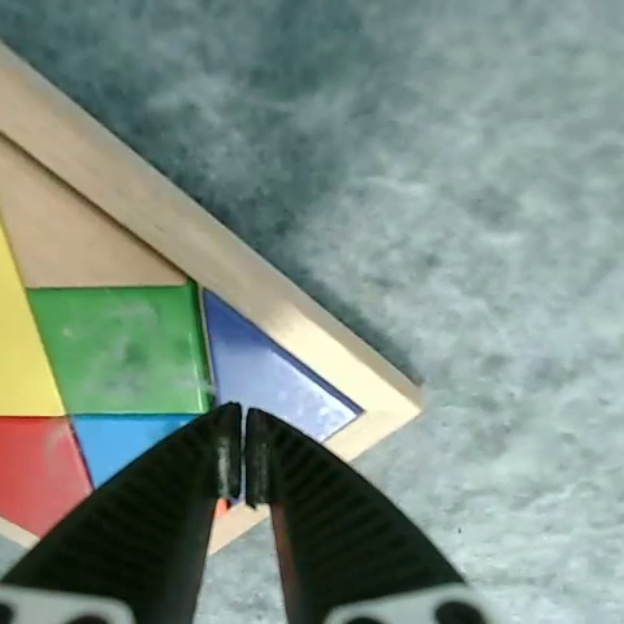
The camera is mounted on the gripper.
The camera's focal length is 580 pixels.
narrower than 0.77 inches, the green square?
no
